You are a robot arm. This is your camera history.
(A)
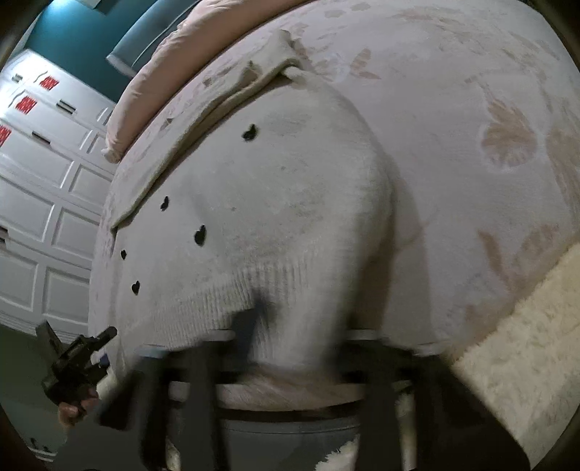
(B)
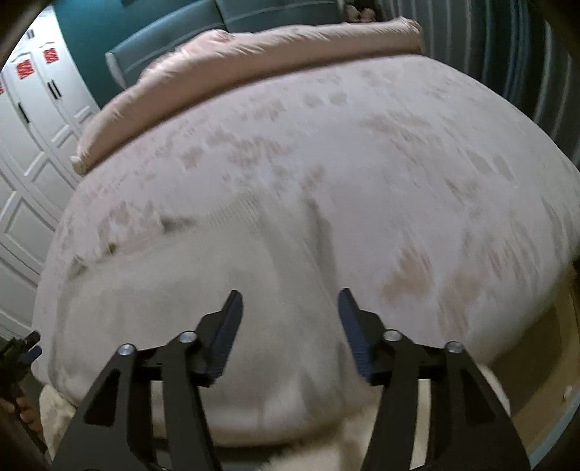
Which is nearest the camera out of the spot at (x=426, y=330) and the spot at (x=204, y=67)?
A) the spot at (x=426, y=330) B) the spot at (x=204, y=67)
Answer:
A
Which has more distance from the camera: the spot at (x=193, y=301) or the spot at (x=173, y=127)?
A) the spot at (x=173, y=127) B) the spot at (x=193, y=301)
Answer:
A
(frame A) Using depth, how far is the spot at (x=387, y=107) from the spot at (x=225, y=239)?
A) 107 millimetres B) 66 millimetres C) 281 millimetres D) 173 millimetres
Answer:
D
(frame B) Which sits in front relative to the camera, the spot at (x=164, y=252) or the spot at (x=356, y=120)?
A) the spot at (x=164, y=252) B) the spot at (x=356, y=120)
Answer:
A
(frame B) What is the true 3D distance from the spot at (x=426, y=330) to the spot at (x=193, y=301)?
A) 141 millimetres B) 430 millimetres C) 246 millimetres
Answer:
C
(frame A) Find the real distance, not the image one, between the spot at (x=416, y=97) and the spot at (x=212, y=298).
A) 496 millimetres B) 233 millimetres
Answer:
B
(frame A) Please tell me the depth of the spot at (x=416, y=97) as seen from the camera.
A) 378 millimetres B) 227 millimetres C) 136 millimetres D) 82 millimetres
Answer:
C
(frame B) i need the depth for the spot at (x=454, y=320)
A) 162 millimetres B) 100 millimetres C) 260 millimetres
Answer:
A
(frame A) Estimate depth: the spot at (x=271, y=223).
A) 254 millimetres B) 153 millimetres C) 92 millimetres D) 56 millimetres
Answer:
B
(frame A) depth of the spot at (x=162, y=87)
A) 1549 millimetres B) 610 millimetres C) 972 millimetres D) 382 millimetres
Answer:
B
